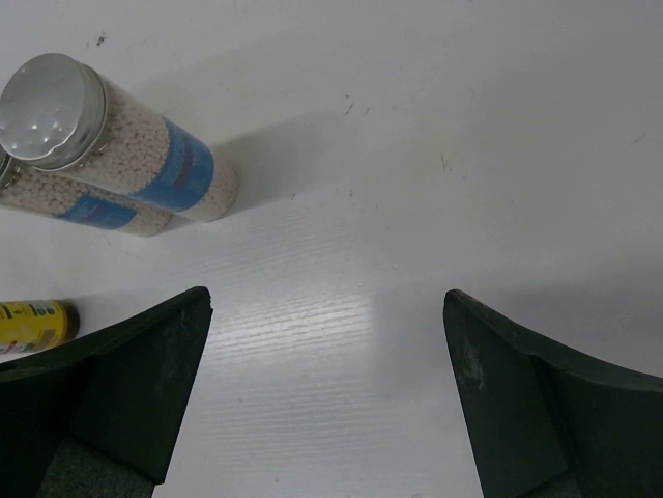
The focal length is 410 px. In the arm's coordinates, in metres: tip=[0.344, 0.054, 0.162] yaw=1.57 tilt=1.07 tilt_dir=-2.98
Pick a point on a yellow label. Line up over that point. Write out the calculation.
Yellow label: pixel (33, 326)
Where the gripper would land: (393, 307)
Gap right in the picture ≈ -0.277 m
Gap up in the picture ≈ -0.015 m
Picture right, in the arm's axes = (cos(yaw), sin(yaw)) = (cos(1.57), sin(1.57)) = (0.001, 1.000)
Picture up, in the arm's axes = (-sin(yaw), cos(yaw)) = (-1.000, 0.001)
Move = gap right · picture right + gap up · picture up = -0.277 · (0.001, 1.000) + (-0.015) · (-1.000, 0.001) = (0.015, -0.277) m
New position = tip + move = (0.344, 0.054) + (0.015, -0.277) = (0.359, -0.223) m
Length of the move = √(0.015² + (-0.277)²) = 0.277 m
Lined up before moving (within 0.02 m)? 0.277 ≥ 0.02, so no
